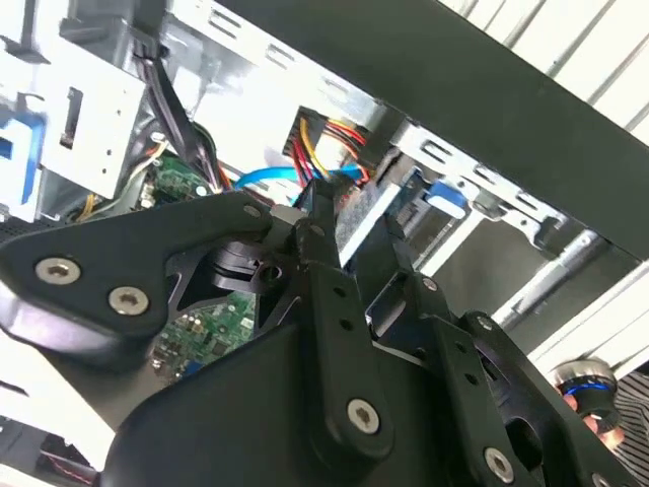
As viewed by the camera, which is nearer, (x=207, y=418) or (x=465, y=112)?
(x=207, y=418)

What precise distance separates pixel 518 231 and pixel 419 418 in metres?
0.192

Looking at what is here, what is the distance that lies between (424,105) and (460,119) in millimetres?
15

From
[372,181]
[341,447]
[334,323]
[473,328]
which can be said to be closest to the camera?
[341,447]

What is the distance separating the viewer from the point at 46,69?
0.529ft

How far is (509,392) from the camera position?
10.4 cm

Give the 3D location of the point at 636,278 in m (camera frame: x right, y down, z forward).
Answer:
(0.295, 0.036, 0.374)

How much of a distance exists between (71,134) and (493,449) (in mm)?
194

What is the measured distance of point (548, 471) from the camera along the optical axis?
0.087m

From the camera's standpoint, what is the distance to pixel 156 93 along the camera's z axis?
197 mm

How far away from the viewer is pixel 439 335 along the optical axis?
0.322 ft

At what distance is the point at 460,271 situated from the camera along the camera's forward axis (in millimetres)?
294

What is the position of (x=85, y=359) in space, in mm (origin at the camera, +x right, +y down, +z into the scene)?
(-40, 20, 67)

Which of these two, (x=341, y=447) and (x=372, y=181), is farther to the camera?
(x=372, y=181)

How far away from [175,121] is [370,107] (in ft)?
0.363

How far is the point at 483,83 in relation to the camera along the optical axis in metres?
0.140

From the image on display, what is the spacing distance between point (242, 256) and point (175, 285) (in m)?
0.024

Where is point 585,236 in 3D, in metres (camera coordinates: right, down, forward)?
(0.114, -0.002, 0.173)

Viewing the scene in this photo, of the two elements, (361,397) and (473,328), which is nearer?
(361,397)

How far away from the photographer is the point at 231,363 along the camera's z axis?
0.072 metres

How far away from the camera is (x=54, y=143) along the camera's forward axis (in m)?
0.178

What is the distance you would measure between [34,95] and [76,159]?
2.9 cm

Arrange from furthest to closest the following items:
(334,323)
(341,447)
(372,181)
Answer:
1. (372,181)
2. (334,323)
3. (341,447)
